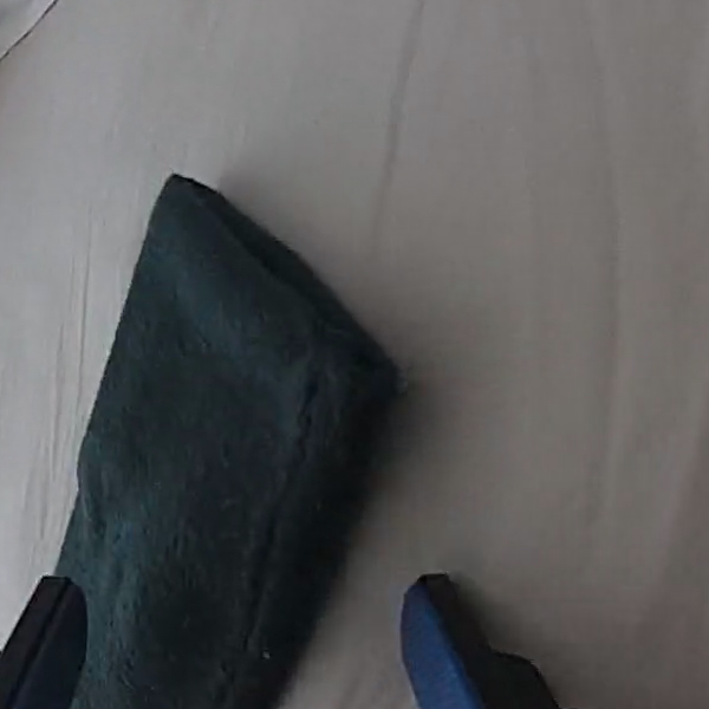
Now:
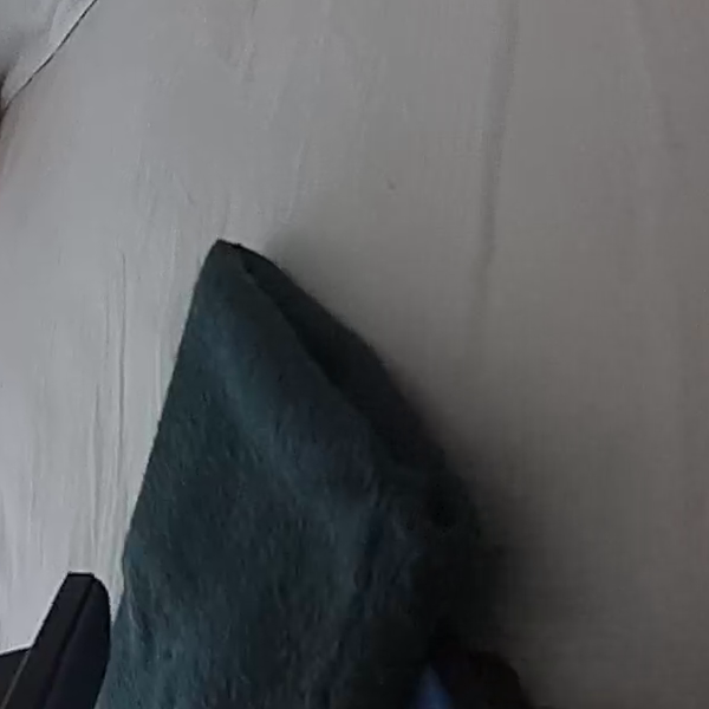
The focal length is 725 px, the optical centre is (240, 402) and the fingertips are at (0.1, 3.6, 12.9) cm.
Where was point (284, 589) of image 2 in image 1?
[228, 447]
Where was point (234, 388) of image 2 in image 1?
[184, 289]
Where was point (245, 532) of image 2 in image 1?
[191, 409]
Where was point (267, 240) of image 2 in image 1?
[215, 178]
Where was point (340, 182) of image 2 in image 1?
[278, 130]
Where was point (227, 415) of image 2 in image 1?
[177, 313]
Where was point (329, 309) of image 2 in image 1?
[263, 227]
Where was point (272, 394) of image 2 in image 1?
[220, 285]
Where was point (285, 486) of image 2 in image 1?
[230, 361]
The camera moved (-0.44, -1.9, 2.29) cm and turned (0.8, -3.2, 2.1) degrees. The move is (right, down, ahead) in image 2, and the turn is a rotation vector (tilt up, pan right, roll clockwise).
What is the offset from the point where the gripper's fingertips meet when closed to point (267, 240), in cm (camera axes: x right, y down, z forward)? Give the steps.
Match in image 1: (215, 178)
Lens distortion: too large to triangulate
Estimated depth ≈ 17.2 cm
Right of the camera = (x − centre x) × depth / focal length = (267 − 240) × 17.2 / 725 = 0.6 cm
Down from the camera = (y − centre y) × depth / focal length = (240 − 402) × 17.2 / 725 = -3.8 cm
From the fingertips = (right, down, depth) − fingertips = (0.6, -3.8, 17.2) − (0.1, 3.6, 12.9) = (0.5, -7.4, 4.3) cm
Between the fingers? no
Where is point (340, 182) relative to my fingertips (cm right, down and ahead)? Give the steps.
Match in image 1: (278, 130)
Lens distortion: too large to triangulate
Estimated depth ≈ 14.9 cm
Right of the camera ≈ 2.2 cm
Down from the camera ≈ -4.7 cm
From the fingertips = (right, down, depth) − fingertips = (2.2, -4.7, 14.9) − (0.1, 3.6, 12.9) = (2.1, -8.3, 2.0) cm
Between the fingers? no
